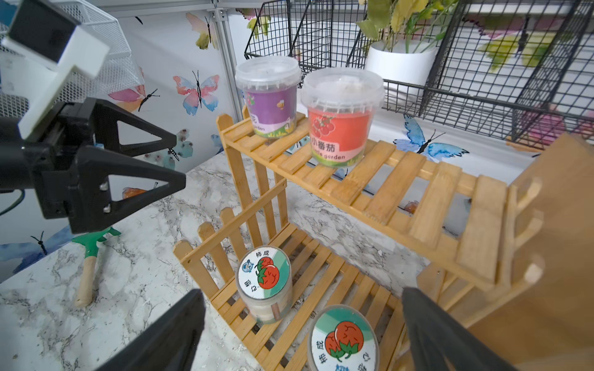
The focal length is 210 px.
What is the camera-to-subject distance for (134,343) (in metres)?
0.07

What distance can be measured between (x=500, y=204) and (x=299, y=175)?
6.44 inches

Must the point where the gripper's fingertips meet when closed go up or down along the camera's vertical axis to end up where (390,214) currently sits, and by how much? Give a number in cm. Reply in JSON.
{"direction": "up", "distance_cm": 2.9}

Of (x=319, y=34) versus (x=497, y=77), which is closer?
(x=497, y=77)

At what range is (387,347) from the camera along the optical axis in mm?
313

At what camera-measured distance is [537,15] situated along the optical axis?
26.5 cm

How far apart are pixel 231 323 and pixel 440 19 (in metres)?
0.53

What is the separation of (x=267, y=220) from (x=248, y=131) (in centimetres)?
20.0

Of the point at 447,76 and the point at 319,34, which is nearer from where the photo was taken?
the point at 447,76

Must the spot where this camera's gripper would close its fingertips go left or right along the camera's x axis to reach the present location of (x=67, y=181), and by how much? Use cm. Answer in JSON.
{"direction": "left", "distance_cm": 16.2}

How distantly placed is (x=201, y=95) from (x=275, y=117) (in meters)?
0.57

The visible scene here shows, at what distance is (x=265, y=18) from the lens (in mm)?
538

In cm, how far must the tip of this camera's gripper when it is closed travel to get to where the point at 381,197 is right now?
11.0

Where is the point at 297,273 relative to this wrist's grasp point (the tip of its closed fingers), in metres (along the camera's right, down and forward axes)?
(-0.003, 0.115, 0.318)

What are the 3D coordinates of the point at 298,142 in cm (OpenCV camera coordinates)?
(0.0, -4.6, 24.2)

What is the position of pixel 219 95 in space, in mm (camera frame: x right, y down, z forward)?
(-275, -287, 719)

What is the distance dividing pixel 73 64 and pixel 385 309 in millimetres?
465

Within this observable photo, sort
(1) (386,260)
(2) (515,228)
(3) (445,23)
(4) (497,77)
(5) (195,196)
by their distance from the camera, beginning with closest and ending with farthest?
(2) (515,228)
(3) (445,23)
(4) (497,77)
(1) (386,260)
(5) (195,196)

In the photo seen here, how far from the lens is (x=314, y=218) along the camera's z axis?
0.51m

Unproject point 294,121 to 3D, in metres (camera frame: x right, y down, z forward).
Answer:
(-0.005, -0.069, 0.243)

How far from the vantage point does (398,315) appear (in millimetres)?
345

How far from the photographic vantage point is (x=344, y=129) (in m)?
0.17

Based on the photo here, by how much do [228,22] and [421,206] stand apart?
0.72m

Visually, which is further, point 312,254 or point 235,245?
point 312,254

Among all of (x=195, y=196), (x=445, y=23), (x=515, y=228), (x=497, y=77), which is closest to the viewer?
(x=515, y=228)

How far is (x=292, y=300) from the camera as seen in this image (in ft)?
1.17

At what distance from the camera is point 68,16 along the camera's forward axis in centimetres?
13.4
